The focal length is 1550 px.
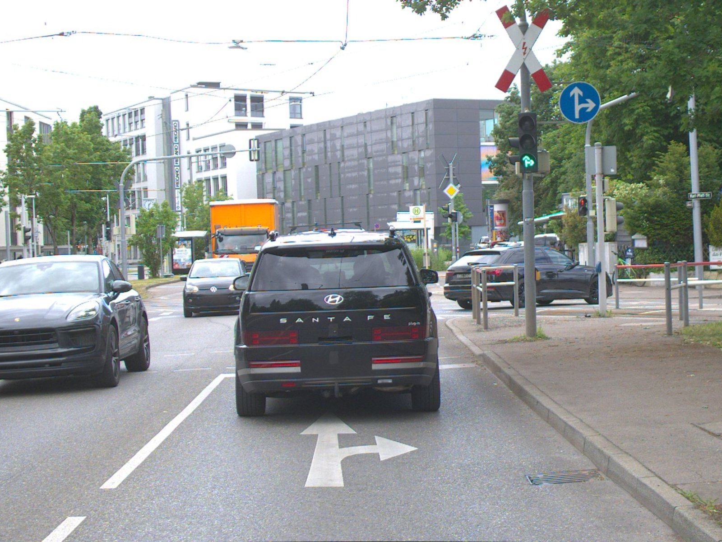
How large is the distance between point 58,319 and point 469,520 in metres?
10.0

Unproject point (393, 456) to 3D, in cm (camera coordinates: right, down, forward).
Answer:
(25, 139, 1166)

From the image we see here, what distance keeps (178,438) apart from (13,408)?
399 cm

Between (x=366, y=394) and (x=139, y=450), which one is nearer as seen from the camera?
(x=139, y=450)

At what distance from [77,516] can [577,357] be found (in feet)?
31.2

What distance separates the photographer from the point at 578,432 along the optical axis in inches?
480

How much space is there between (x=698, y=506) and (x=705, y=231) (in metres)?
43.1

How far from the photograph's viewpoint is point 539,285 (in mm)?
35797

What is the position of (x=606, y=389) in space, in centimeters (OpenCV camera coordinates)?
(230, 111, 1448)

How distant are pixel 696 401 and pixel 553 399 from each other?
147cm

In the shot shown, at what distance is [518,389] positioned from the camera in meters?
16.3

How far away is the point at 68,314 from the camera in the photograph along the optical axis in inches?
711

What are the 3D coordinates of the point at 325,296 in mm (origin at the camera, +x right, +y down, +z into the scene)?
(-300, 213, 13046)

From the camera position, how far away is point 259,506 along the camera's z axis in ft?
31.1

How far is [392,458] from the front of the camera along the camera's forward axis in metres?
11.5

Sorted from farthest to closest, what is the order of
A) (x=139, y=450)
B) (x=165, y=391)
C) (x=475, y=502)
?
(x=165, y=391) > (x=139, y=450) > (x=475, y=502)

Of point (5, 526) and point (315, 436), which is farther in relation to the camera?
point (315, 436)

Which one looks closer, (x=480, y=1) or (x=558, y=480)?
(x=558, y=480)

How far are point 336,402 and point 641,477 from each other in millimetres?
4204

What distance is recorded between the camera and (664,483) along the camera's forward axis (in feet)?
30.3

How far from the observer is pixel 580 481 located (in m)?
10.4

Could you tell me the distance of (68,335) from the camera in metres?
18.2

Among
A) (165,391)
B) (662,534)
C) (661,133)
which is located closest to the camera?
(662,534)
